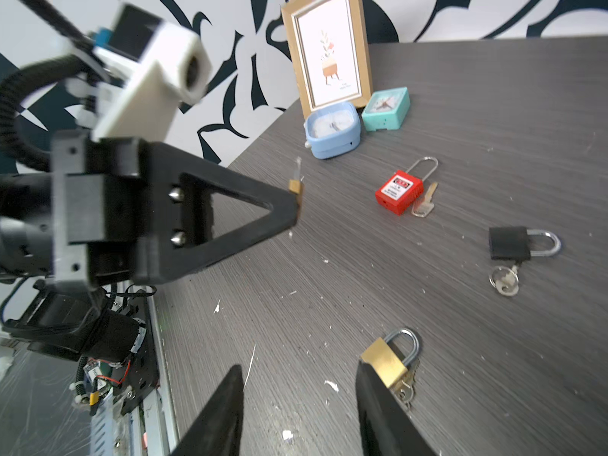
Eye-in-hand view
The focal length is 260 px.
how far is the padlock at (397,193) from the camera along each axis (x right, y down, z forward)? give three numbers in inches. Answer: (4.7, -1.7, 12.5)
How far and in which direction is the key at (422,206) from the gripper's fingertips? Give it as x, y, z in inches using camera axes x right, y down, z forward. Answer: (5.9, -3.1, 8.6)
